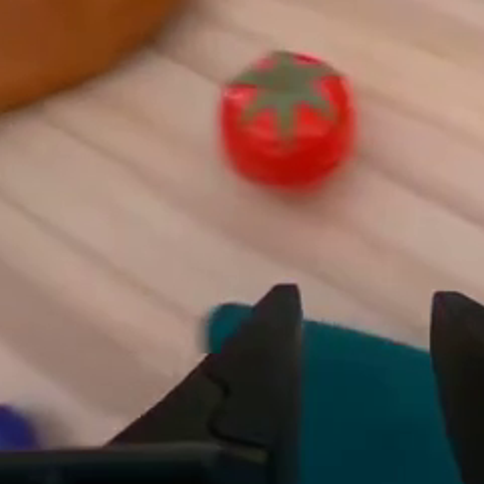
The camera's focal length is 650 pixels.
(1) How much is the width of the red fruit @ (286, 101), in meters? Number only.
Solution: 0.050
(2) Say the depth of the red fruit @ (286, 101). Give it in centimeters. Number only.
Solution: 24.0
